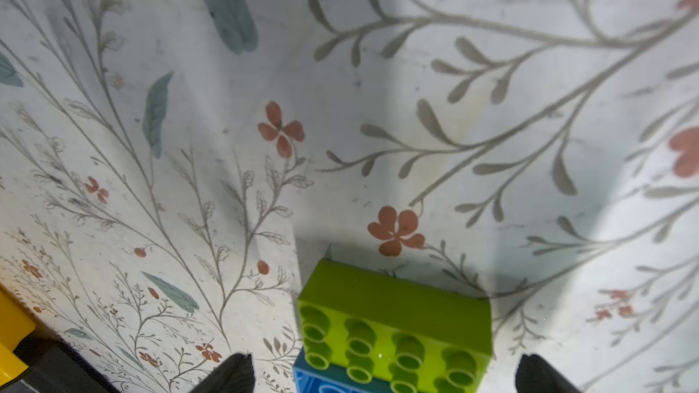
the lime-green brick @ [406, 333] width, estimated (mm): 35
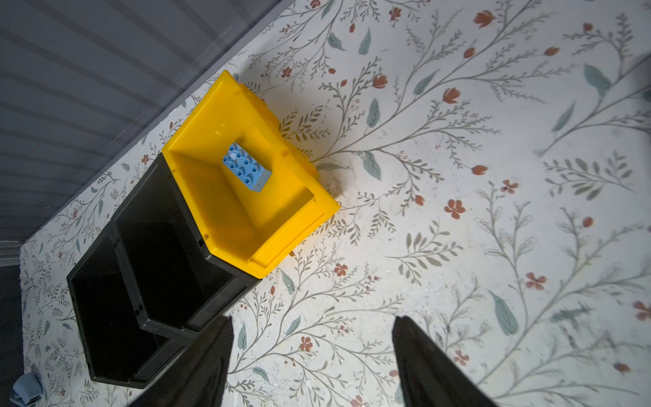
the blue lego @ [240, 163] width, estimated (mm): 31
